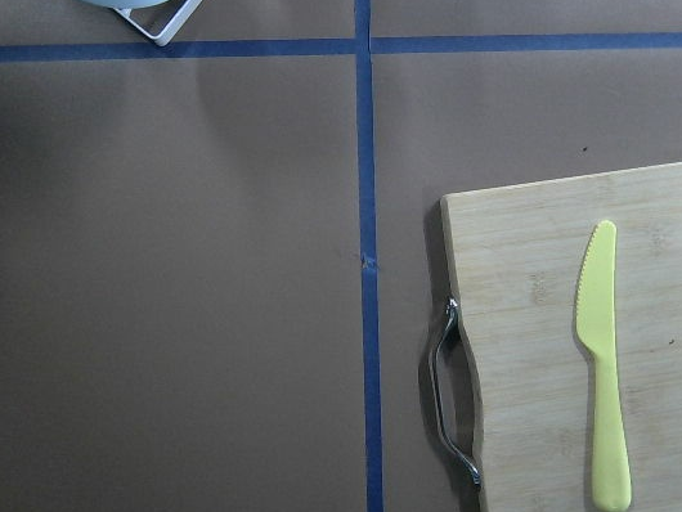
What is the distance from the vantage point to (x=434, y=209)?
0.368 meters

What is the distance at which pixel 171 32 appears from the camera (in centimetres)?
35.6

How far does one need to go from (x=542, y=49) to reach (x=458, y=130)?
0.238 ft

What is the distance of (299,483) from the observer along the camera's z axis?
37.0 cm

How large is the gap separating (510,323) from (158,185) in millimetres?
227

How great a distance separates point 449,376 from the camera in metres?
0.370

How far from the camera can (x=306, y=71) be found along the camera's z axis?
0.364 meters

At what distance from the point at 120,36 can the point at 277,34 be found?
0.095 metres

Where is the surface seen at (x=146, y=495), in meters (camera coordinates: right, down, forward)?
(-0.118, 0.146, 0.366)

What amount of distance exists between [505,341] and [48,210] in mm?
285

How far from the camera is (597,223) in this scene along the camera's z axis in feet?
1.170

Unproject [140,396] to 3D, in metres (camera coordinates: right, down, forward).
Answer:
(-0.121, 0.085, 0.365)

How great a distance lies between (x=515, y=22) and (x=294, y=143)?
15.6 cm

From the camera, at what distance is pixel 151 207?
363 mm

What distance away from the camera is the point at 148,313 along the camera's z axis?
36.4 cm

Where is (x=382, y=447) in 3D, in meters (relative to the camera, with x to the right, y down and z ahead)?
(0.026, 0.117, 0.371)

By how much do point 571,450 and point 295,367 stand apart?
0.566 ft

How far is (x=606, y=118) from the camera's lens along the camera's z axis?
36.9 centimetres
